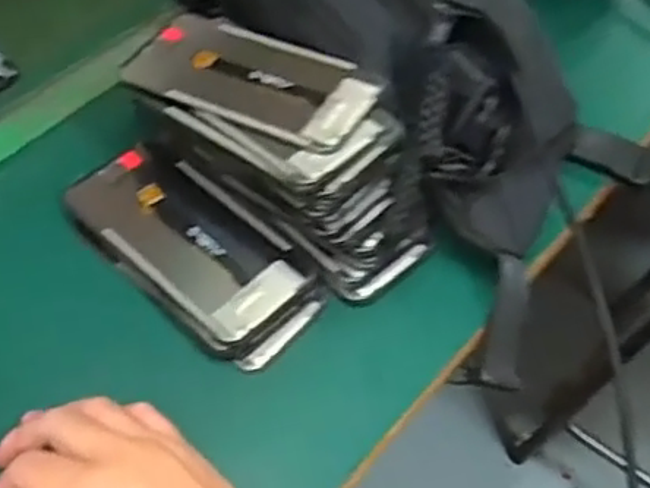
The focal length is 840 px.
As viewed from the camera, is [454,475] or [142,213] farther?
[454,475]

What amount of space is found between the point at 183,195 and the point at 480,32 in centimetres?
20.7

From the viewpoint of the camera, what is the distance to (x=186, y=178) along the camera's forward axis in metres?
0.54

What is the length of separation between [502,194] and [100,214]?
0.25 m

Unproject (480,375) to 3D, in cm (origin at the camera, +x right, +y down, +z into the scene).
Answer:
(9.1, 7.7, 51.0)

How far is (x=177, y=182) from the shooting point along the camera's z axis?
53.3 centimetres

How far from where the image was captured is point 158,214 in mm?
516

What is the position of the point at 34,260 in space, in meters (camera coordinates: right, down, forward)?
(-0.186, 0.010, 0.527)

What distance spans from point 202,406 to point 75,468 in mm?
154

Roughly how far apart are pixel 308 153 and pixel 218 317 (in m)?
0.10

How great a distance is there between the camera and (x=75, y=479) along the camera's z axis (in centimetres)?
37.5

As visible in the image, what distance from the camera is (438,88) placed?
1.675ft

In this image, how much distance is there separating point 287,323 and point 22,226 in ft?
0.61

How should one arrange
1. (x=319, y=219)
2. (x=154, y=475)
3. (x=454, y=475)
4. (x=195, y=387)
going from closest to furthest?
(x=154, y=475) < (x=319, y=219) < (x=195, y=387) < (x=454, y=475)

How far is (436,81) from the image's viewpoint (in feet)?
1.68

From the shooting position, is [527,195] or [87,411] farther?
[527,195]

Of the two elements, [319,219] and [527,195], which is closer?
[319,219]

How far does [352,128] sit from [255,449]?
0.21 meters

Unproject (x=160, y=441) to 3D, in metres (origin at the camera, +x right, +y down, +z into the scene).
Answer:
(-0.081, 0.096, 0.408)

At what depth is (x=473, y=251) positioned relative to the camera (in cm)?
52.5

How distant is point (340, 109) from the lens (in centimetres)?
48.8

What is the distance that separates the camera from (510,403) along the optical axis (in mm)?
1322

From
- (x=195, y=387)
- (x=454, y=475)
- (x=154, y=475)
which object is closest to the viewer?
(x=154, y=475)
